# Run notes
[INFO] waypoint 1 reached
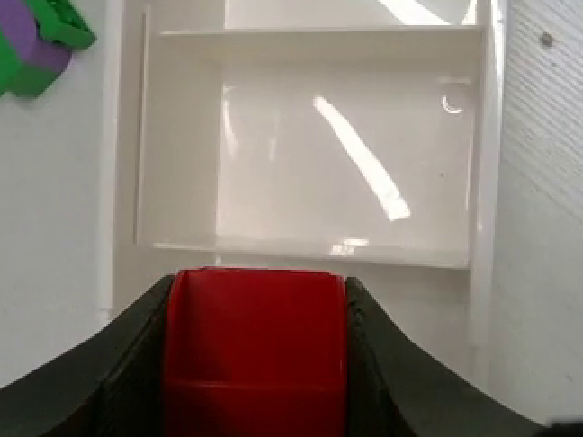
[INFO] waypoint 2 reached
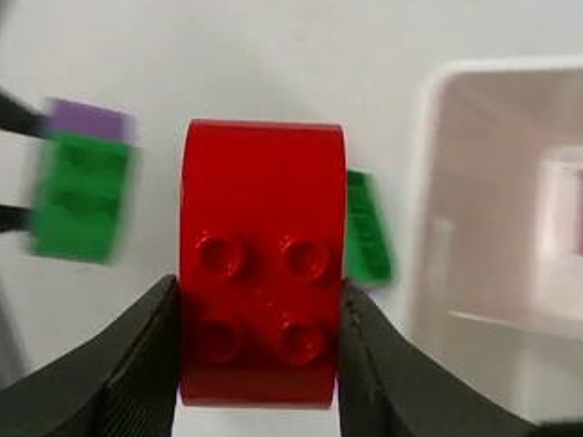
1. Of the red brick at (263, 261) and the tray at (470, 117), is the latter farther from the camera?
yes
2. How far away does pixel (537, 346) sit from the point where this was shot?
0.307 metres
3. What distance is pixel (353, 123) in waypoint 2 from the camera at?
0.391 metres
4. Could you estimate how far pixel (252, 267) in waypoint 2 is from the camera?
0.141 metres
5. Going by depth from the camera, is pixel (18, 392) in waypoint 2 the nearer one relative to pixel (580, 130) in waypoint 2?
yes
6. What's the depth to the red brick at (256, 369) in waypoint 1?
0.120 metres
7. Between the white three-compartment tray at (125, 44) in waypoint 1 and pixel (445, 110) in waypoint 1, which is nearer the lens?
the white three-compartment tray at (125, 44) in waypoint 1
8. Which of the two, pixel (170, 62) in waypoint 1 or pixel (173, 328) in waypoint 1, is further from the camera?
pixel (170, 62) in waypoint 1
